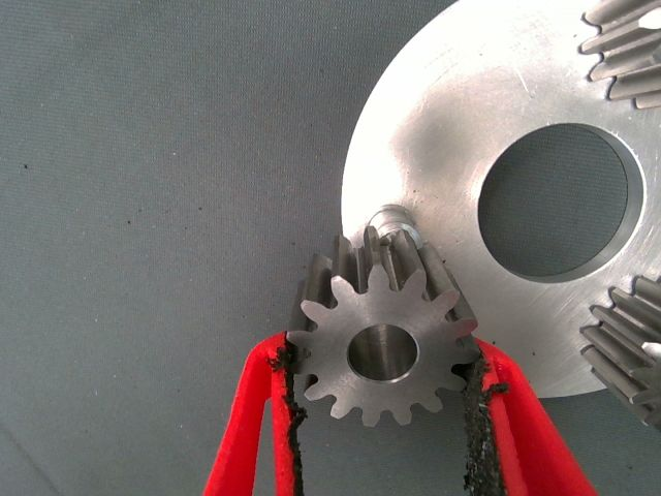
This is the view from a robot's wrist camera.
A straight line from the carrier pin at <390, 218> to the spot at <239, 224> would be 2 inches long.
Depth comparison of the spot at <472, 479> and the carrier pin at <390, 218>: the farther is the carrier pin at <390, 218>.
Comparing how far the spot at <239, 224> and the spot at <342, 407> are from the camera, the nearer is the spot at <342, 407>.
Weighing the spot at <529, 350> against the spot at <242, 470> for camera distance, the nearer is the spot at <242, 470>.
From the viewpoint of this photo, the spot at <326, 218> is 6 inches away.
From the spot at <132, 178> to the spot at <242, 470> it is 5 inches.
